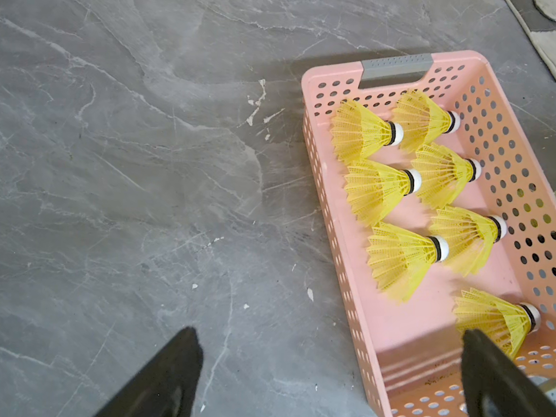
The TCP must translate sideways to align with the pink storage box at x=405, y=336, by 78 millimeters right.
The gap from the gripper tips to the yellow-green shuttlecock at x=402, y=251 is around 218 millimeters.
Along the gripper's pointing direction, the pink storage box at x=405, y=336 lies ahead of the fingertips by 147 millimeters.
